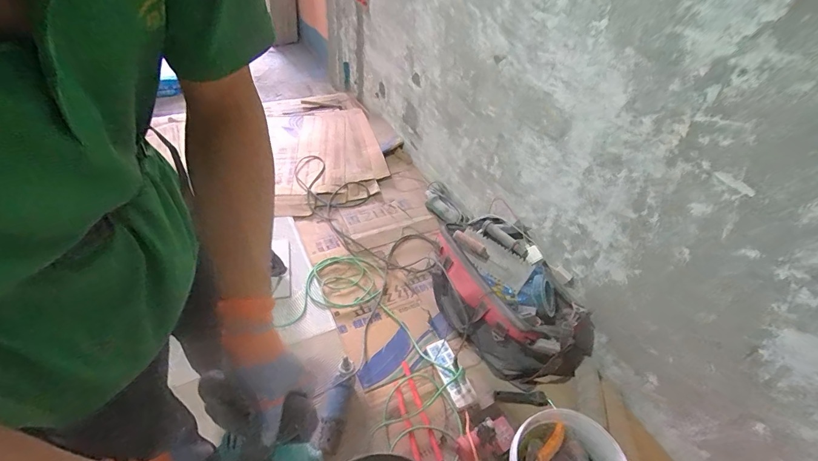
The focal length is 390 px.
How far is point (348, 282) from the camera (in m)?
1.484
